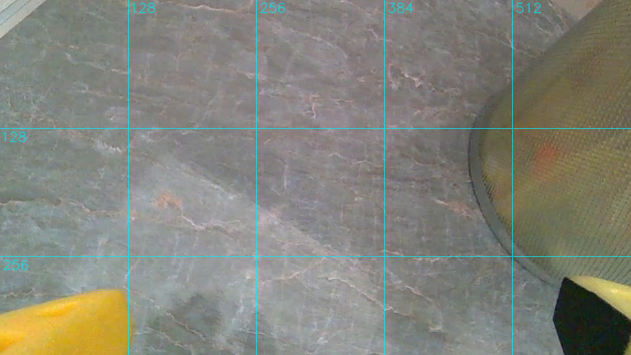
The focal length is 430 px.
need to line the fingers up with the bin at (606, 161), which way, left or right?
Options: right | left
right
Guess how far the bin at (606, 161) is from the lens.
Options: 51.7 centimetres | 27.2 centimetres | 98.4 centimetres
27.2 centimetres
